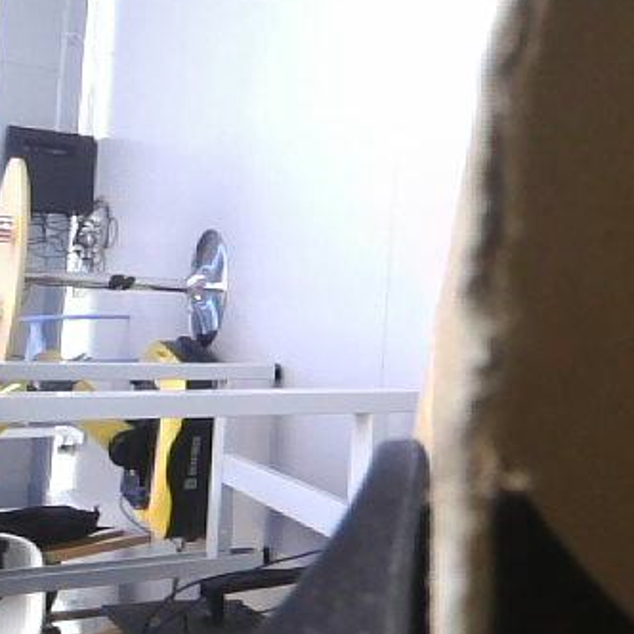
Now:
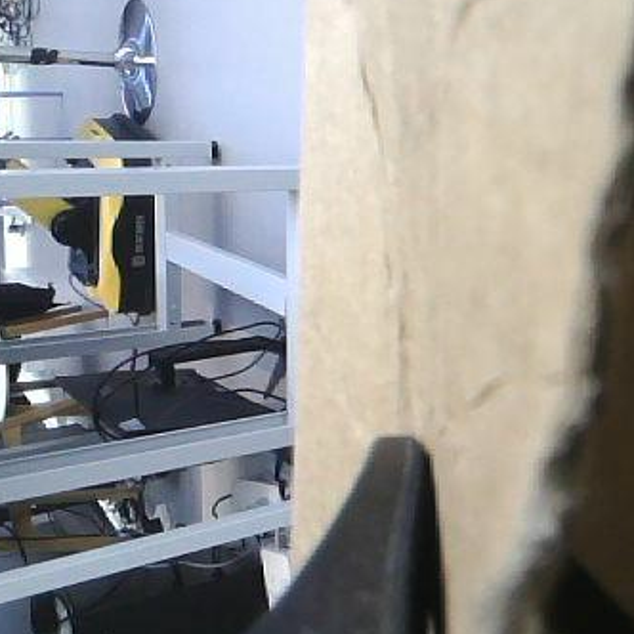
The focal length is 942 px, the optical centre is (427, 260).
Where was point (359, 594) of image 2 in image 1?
on the gripper
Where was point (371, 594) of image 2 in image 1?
on the gripper
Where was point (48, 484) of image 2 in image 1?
out of view
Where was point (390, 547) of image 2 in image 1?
on the gripper
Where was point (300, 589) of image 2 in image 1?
on the gripper
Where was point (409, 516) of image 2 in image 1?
on the gripper
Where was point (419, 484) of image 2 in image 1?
on the gripper
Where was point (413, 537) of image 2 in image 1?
on the gripper
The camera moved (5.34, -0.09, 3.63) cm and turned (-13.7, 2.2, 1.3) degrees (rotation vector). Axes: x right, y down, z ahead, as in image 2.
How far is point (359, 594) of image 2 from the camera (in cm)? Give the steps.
Match in image 1: it moves with the camera, so can't triangulate
Depth by eye ≈ 8.1 cm
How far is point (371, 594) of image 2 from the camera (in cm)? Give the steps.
Match in image 1: it moves with the camera, so can't triangulate
Depth by eye ≈ 8.1 cm
